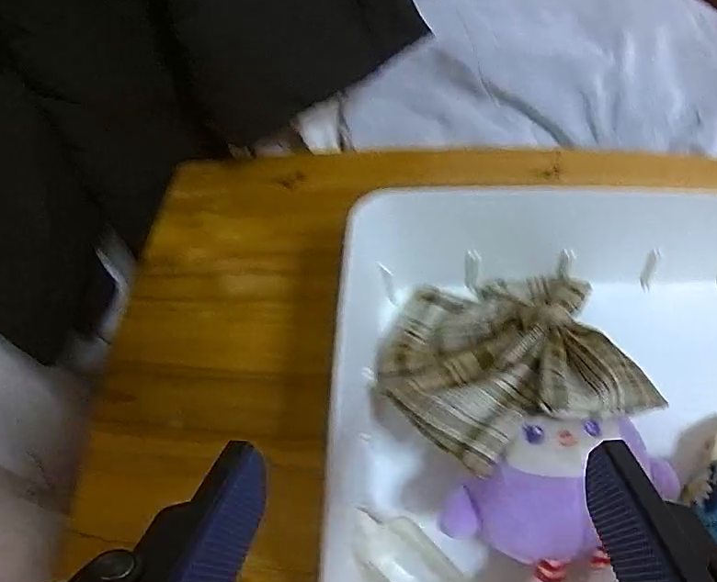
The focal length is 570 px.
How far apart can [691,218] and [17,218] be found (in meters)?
0.429

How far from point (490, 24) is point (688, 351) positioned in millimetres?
403

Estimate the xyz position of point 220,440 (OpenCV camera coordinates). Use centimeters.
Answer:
(-8.0, 8.4, 30.9)

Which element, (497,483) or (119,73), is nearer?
(497,483)

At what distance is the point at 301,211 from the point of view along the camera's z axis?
1.312 ft

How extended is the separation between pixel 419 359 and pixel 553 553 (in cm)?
11.9

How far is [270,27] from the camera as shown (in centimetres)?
34.2

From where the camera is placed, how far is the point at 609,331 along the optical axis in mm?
318

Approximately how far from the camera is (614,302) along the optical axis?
12.66 inches

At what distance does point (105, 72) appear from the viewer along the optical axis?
13.83 inches

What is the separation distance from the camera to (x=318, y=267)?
14.58 inches

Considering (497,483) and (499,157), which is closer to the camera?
(497,483)

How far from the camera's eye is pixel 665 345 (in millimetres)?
307

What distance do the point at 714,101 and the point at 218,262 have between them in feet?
1.591

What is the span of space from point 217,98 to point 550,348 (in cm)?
28.0

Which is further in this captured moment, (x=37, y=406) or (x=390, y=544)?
(x=37, y=406)

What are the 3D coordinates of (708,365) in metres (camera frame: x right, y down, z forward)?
(0.213, 0.046, 0.298)

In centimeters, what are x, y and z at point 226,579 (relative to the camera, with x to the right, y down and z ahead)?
(-2.4, 4.9, 8.7)

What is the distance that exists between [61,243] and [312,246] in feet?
0.670

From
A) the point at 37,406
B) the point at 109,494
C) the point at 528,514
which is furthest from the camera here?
the point at 37,406

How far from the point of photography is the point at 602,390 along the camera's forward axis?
0.234 m

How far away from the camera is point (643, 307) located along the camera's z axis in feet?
1.045

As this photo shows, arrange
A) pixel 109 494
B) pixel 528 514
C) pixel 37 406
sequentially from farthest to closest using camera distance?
pixel 37 406 → pixel 109 494 → pixel 528 514
